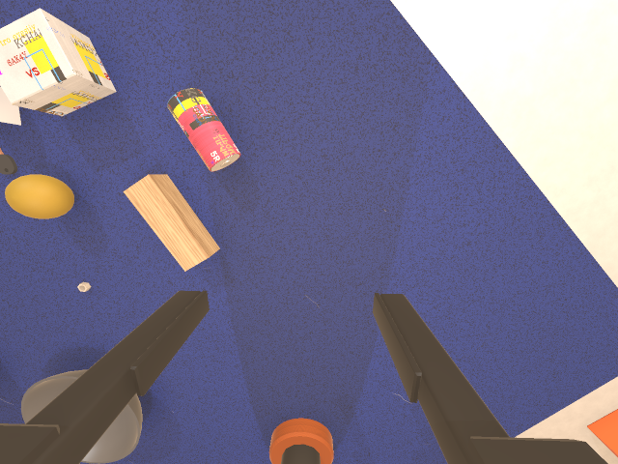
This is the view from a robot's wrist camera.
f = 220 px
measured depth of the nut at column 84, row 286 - 25.7 cm
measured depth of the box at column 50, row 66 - 17.0 cm
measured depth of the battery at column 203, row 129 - 18.5 cm
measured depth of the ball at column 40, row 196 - 19.9 cm
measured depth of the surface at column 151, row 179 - 20.2 cm
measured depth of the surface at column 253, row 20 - 19.2 cm
